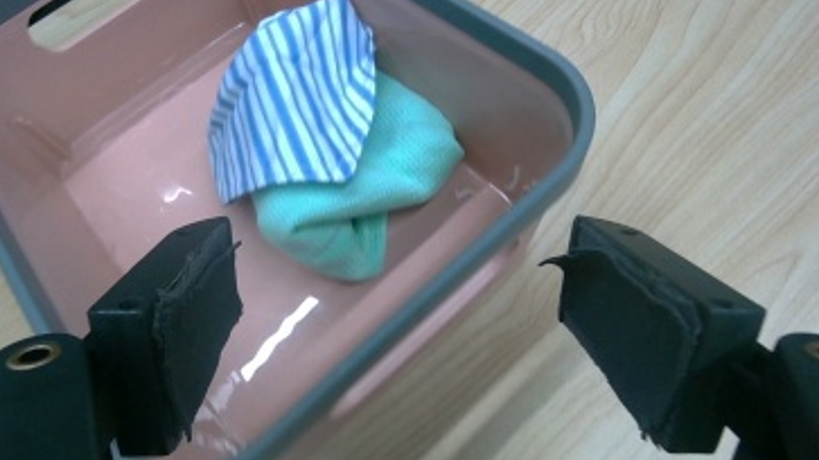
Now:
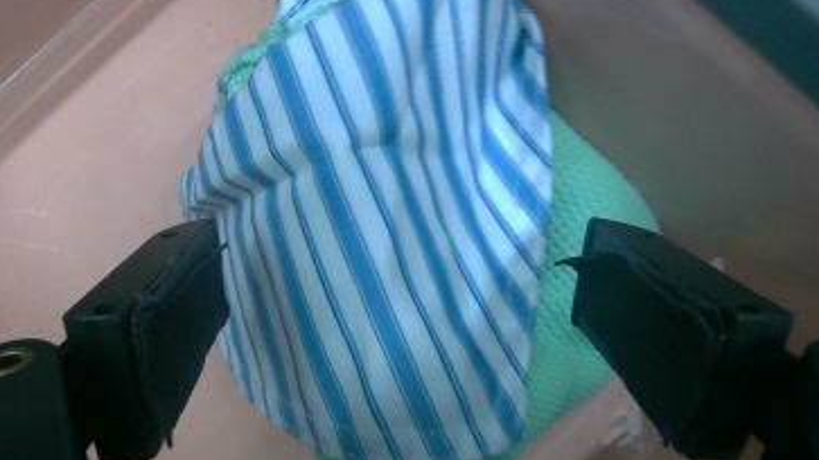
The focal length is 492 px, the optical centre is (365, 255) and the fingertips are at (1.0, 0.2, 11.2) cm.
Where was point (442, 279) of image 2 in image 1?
[317, 115]
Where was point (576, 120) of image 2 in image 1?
[405, 80]
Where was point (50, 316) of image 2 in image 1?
[125, 217]
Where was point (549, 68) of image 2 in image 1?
[378, 48]
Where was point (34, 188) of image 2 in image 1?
[129, 153]
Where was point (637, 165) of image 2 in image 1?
[437, 98]
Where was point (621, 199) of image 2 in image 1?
[428, 110]
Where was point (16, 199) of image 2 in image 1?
[117, 159]
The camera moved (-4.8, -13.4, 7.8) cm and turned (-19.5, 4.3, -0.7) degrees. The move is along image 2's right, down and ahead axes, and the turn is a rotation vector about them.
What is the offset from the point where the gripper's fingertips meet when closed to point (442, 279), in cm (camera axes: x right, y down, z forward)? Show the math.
In image 1: (317, 115)
Lens distortion: small
Without the rotation = (317, 115) rotated by (19.5, -4.3, 0.7) degrees = (270, -99)
Disparity in y = -99 - 279 = -378 px
Pixels from centre = -99 - 255 = -354 px
Depth = (focal length * move down - pixels from centre * move ahead) / disparity = (492 * (-13.4) - (-354) * 7.8) / (-378) = (-6592.8 - (-2761.2)) / (-378) = -3831.6 / (-378) = 10.1 cm
Right of the camera = (x - centre x) * depth / focal length = (442 - 365) * 10.1 / 492 = 1.6 cm
Down from the camera = (y - centre y) * depth / focal length = (279 - 255) * 10.1 / 492 = 0.5 cm
Offset = (right, down, depth) - fingertips = (1.6, 0.5, 10.1) - (1.0, 0.2, 11.2) = (0.6, 0.3, -1.1) cm
If I closed now, would that point be between the fingertips? yes
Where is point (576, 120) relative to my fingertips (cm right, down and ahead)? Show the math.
In image 1: (405, 80)
Lens distortion: small
Without the rotation = (405, 80) rotated by (19.5, -4.3, 0.7) degrees = (376, -143)
Disparity in y = -143 - 120 = -263 px
Pixels from centre = -143 - 255 = -398 px
Depth = (focal length * move down - pixels from centre * move ahead) / disparity = (492 * (-13.4) - (-398) * 7.8) / (-263) = (-6592.8 - (-3104.4)) / (-263) = -3488.4 / (-263) = 13.3 cm
Right of the camera = (x - centre x) * depth / focal length = (576 - 365) * 13.3 / 492 = 5.7 cm
Down from the camera = (y - centre y) * depth / focal length = (120 - 255) * 13.3 / 492 = -3.6 cm
Offset = (right, down, depth) - fingertips = (5.7, -3.6, 13.3) - (1.0, 0.2, 11.2) = (4.7, -3.8, 2.1) cm
If I closed now, would that point be between the fingertips? no
